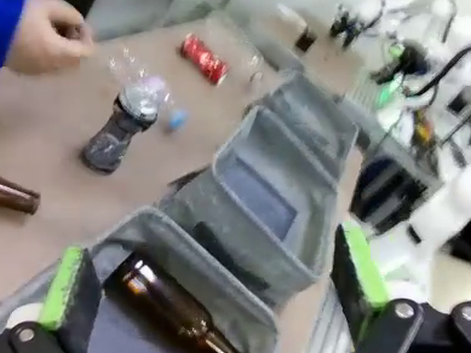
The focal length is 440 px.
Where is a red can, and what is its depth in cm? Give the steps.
Position in the image: (194, 48)
Edges: (184, 40), (224, 78)
Span in the image = √((224 − 184)² + (78 − 40)²) = 55 px
Real span ≈ 12.5 cm
Distance from the camera = focal length × real span / span in the image = 440 × 12.5 / 55 = 100.0 cm
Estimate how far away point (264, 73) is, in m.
1.186
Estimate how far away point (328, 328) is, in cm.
80.1
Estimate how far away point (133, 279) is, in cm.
45.2
